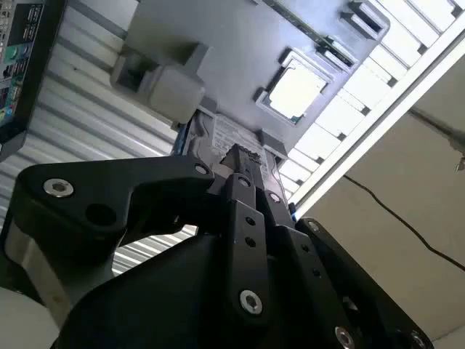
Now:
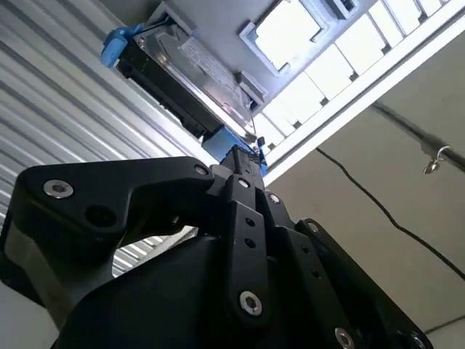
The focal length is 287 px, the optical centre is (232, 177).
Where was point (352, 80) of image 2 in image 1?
[365, 114]
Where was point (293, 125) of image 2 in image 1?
[317, 161]
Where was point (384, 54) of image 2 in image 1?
[391, 87]
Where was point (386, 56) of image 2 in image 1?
[393, 88]
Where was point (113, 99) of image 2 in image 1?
hidden
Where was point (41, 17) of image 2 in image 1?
[90, 120]
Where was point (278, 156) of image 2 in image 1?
[307, 190]
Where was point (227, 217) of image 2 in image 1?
on the gripper
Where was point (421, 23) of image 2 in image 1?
[422, 54]
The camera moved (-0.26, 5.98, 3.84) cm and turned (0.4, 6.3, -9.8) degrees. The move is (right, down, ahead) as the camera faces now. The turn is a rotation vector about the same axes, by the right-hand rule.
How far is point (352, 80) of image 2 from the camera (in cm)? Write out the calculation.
In image 1: (365, 114)
Lens distortion: small
With the camera's turn undone = (365, 114) rotated by (-0.4, -6.3, 9.8) degrees = (336, 139)
Parallax in y = 139 - 80 = 59 px
Pixels from centre = 139 - 177 = -38 px
Depth = (focal length · move down - pixels from centre · move ahead) / parallax = (287 · 5.98 - (-38) · 3.84) / 59 = (1716.26 - (-145.92)) / 59 = 1862.18 / 59 = 31.6 cm
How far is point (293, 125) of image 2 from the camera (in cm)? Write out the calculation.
In image 1: (317, 161)
Lens distortion: small
With the camera's turn undone = (317, 161) rotated by (-0.4, -6.3, 9.8) degrees = (285, 175)
Parallax in y = 175 - 125 = 50 px
Pixels from centre = 175 - 177 = -2 px
Depth = (focal length · move down - pixels from centre · move ahead) / parallax = (287 · 5.98 - (-2) · 3.84) / 50 = (1716.26 - (-7.68)) / 50 = 1723.94 / 50 = 34.5 cm
